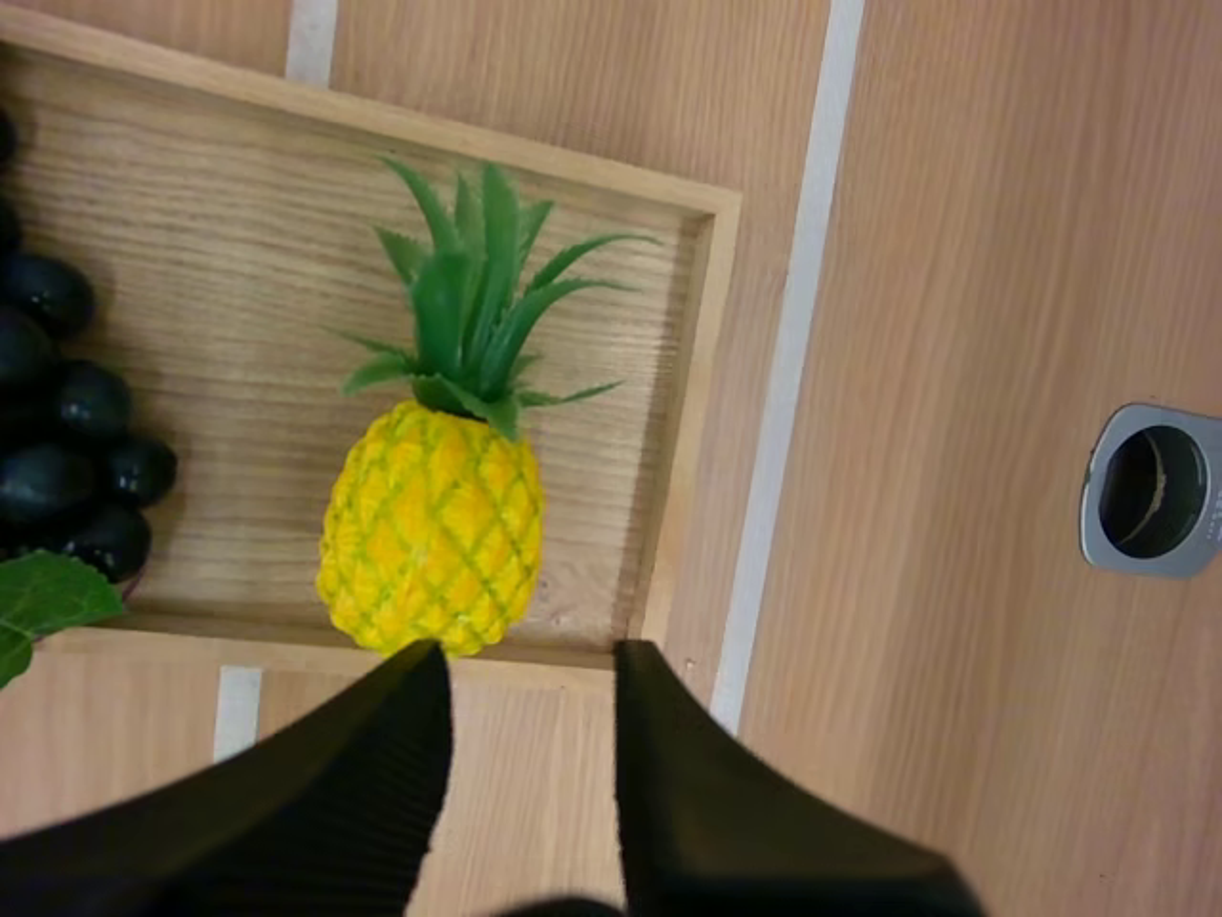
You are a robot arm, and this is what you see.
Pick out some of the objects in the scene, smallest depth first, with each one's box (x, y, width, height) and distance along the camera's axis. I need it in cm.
1. yellow toy pineapple: [317, 160, 315, 495], 17.3 cm
2. black grape bunch: [0, 197, 178, 386], 17.5 cm
3. wooden tray: [0, 8, 739, 664], 20.5 cm

